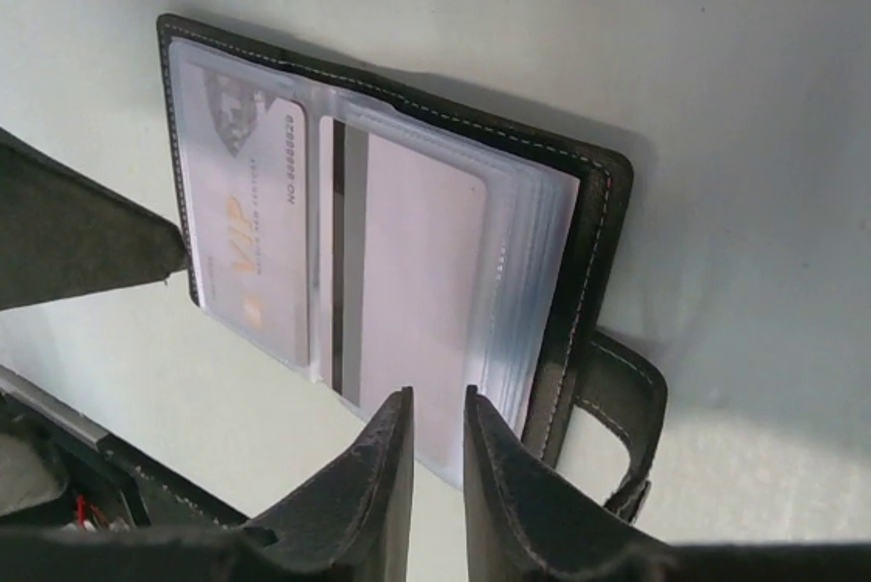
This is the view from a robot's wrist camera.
Input: For the pale credit card located at <239, 126> to be kept by the crop, which half of the frame should be trimmed off, left or right?
Output: Right.
Input: To drag the pale credit card located at <239, 126> away from the centre of the photo, which way should it be pulled, right or left?
Output: Left.
